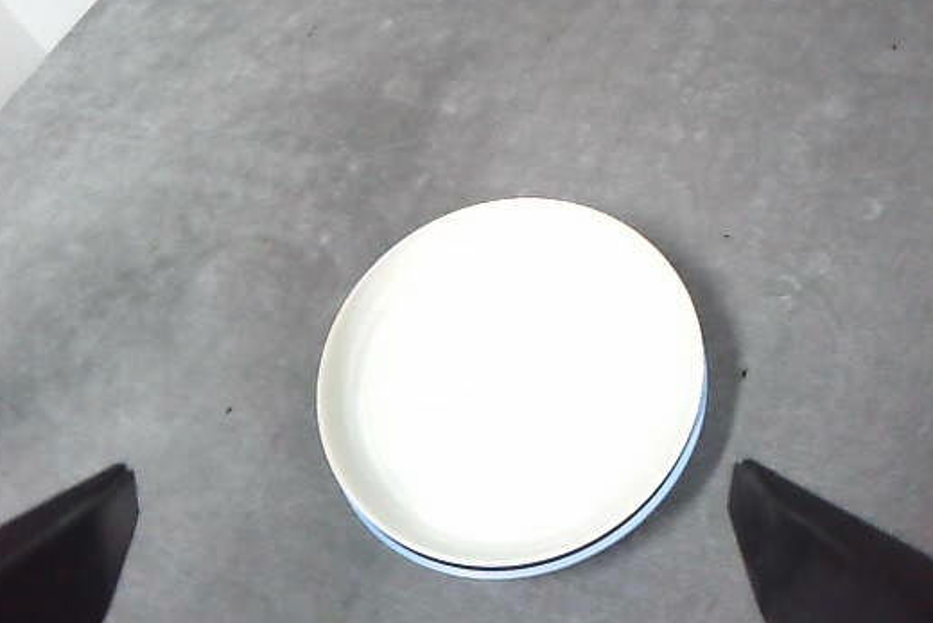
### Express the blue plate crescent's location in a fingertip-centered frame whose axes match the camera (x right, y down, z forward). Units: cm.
10.7, 5.4, 24.2

